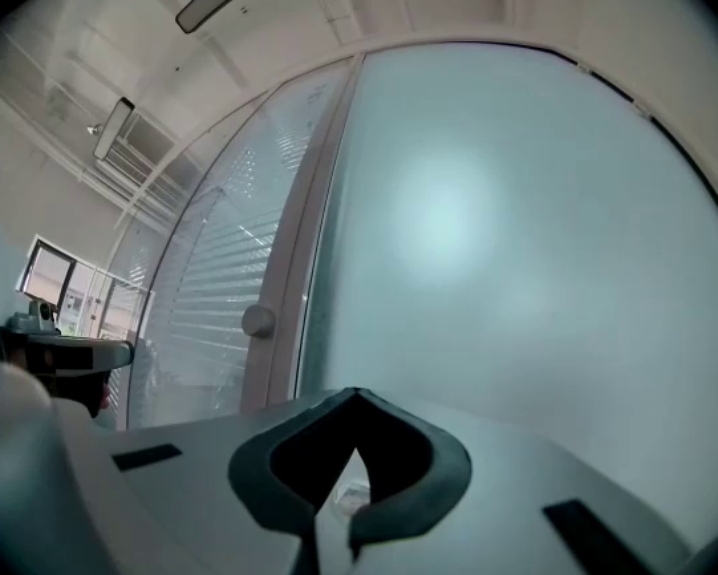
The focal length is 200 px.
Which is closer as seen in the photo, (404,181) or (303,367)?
(303,367)

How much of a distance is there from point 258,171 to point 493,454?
1.734 feet

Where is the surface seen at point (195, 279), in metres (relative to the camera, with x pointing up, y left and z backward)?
(0.014, 0.273, -0.282)

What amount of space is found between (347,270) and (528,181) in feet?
0.815

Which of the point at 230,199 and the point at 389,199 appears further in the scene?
the point at 230,199

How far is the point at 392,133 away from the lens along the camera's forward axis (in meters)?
0.286

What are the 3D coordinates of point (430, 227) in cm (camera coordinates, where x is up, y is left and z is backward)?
(6.3, -7.5, -19.8)

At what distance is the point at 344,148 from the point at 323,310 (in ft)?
0.921

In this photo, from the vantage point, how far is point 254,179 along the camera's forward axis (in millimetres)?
334

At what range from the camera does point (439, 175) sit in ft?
0.727

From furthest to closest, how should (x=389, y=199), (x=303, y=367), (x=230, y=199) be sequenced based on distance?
(x=230, y=199)
(x=389, y=199)
(x=303, y=367)

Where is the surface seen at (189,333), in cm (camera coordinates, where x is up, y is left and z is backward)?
(-6.9, 25.5, -24.4)

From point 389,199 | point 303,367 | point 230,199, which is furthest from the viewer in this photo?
point 230,199

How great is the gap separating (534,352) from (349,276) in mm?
182

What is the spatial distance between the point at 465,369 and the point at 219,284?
1.030 ft

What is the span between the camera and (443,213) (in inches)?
7.87

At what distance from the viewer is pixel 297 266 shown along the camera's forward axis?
0.194m

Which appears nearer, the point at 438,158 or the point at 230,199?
the point at 438,158

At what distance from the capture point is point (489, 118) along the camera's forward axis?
0.810 ft

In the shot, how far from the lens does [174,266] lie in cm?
32.8

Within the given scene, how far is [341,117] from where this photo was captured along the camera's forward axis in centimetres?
30.3

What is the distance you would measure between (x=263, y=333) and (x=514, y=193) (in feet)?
1.006

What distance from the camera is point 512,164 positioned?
0.200 metres
